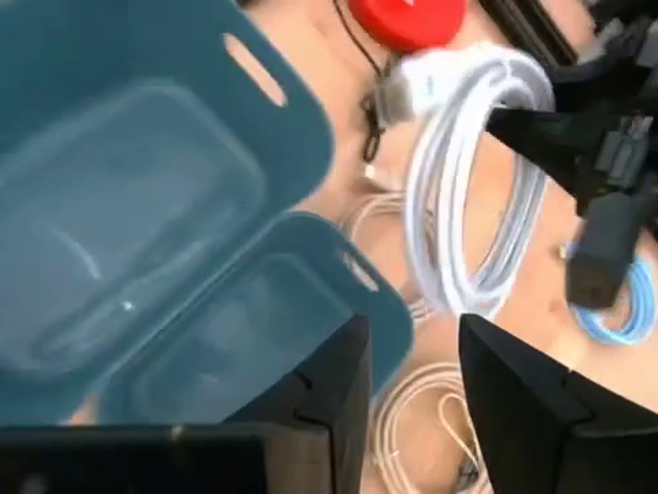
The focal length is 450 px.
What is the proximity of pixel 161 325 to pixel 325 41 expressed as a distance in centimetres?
32.1

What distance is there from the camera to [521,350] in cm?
8.0

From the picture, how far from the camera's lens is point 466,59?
0.600 ft

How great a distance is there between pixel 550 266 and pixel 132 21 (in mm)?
490

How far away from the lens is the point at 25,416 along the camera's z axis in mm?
271

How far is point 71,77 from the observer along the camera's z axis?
32.6cm

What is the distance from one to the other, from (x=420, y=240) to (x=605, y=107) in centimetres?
12.0

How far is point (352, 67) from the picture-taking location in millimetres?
460

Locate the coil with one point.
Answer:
(470,192)

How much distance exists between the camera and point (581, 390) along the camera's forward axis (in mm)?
64

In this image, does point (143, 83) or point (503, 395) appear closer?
point (503, 395)

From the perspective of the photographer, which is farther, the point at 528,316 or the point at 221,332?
the point at 528,316

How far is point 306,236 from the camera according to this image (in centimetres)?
36.3

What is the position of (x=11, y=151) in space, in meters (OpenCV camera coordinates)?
(-0.223, -0.067, 0.335)

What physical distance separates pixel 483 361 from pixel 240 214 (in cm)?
32.7

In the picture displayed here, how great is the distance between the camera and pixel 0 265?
330 mm

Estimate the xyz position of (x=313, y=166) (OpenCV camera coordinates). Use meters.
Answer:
(-0.010, -0.057, 0.320)

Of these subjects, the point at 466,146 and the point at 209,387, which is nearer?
the point at 466,146
